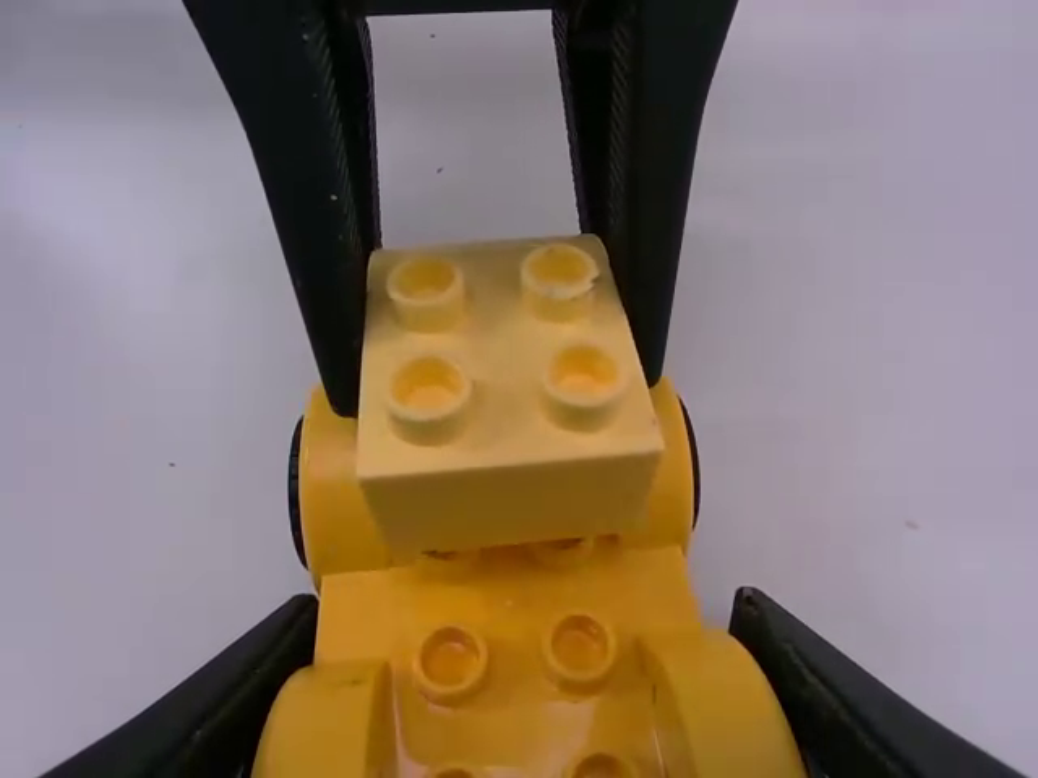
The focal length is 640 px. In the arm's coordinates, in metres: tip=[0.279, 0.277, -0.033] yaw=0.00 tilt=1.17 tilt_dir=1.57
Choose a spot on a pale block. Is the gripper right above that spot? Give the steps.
Pale block: at (505, 470)
Spot straight below the gripper: (525, 629)
Error right in the picture: about -0.002 m
Error up in the picture: about 0.003 m
Picture right, in the arm's axes = (cos(yaw), sin(yaw)) = (cos(0.00), sin(0.00)) = (1.000, 0.000)
Picture up, in the arm's axes = (-sin(yaw), cos(yaw)) = (0.000, 1.000)
Move = error right * picture right + error up * picture up = -0.002 * (1.000, 0.000) + 0.003 * (0.000, 1.000) = (-0.002, 0.003) m
New position = tip + move = (0.279, 0.277) + (-0.002, 0.003) = (0.277, 0.280) m
Length of the move = sqrt((-0.002)^2 + 0.003^2) = 0.004 m
Lined up (within 0.02 m)? 0.004 < 0.02, so yes
